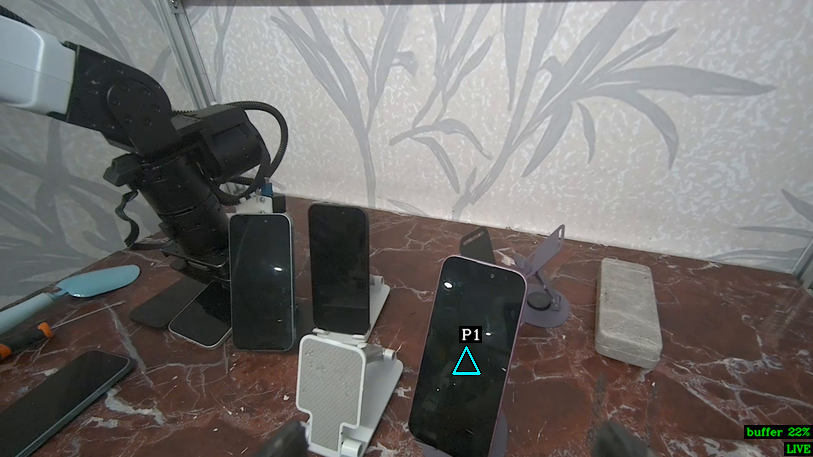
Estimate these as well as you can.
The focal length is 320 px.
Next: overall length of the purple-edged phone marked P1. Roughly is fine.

approximately 14cm

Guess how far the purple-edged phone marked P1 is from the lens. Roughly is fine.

approximately 25cm

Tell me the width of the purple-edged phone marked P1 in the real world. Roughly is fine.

approximately 7cm

